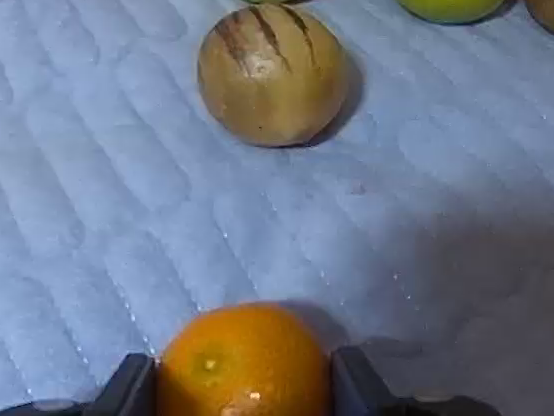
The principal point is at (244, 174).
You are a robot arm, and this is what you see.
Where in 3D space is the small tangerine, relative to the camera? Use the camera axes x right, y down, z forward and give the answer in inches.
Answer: (0.0, 1.6, 5.4)
